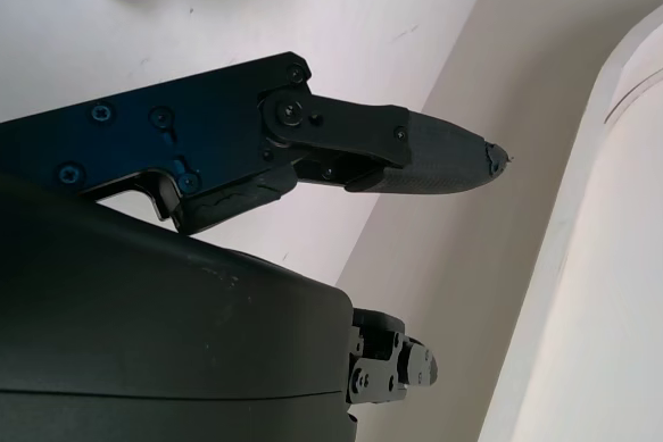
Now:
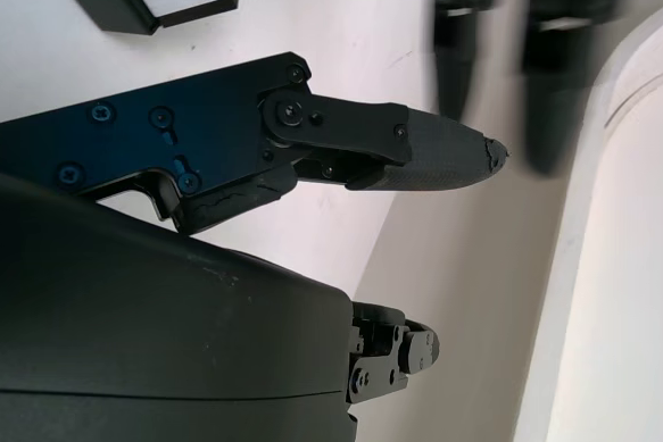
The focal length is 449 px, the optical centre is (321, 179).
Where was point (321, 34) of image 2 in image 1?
[322, 7]
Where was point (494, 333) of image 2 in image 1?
[476, 312]
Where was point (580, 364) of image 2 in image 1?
[557, 347]
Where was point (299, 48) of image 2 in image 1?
[299, 19]
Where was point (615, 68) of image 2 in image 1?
[620, 60]
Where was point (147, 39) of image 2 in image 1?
out of view
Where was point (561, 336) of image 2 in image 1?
[538, 318]
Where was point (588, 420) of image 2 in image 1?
[558, 400]
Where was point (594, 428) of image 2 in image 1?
[563, 407]
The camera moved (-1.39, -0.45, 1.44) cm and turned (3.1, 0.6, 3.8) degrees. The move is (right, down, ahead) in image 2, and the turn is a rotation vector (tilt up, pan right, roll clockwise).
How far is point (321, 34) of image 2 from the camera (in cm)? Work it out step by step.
Match in image 1: (322, 7)
Lens distortion: small
Corrected for the turn = (322, 7) rotated by (-3.1, -0.6, -3.8) degrees = (307, 35)
Shift in x = 307 - 321 = -14 px
Pixels from centre = 307 - 321 = -14 px
Depth = (focal length * move right - pixels from centre * move ahead) / shift = (449 * (-1.39) - (-14) * 1.44) / (-14) = (-624.11 - (-20.16)) / (-14) = -603.95 / (-14) = 43.1 cm
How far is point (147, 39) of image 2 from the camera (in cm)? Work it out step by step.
Match in image 1: out of view, so can't triangulate
Depth by eye ~ 25.5 cm
